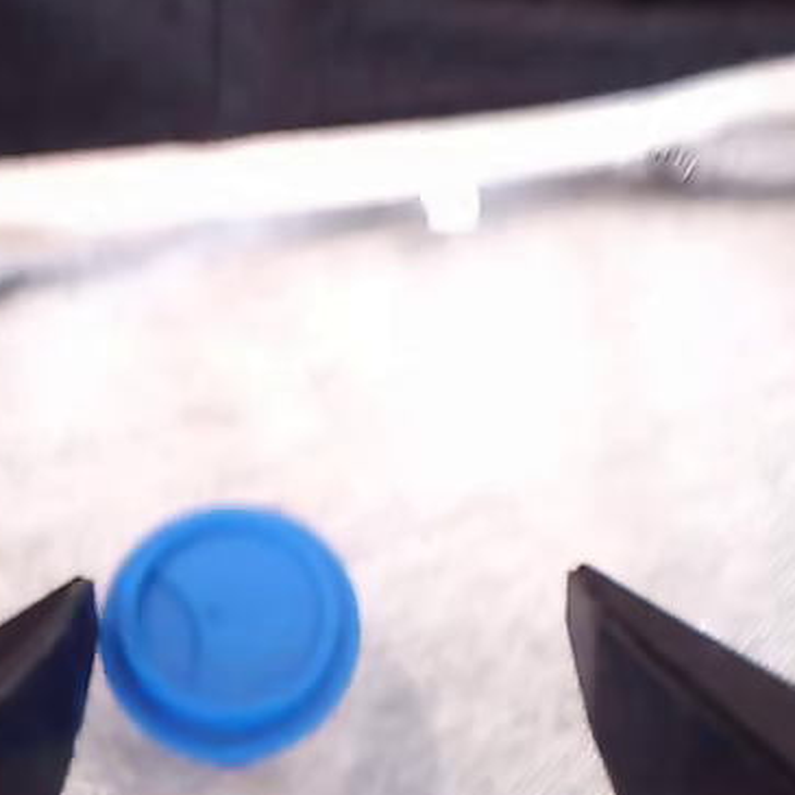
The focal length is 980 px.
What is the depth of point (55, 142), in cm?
19.5
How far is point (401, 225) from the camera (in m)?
0.238
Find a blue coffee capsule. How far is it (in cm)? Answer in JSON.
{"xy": [229, 630], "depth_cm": 13.9}
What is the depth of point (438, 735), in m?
0.169
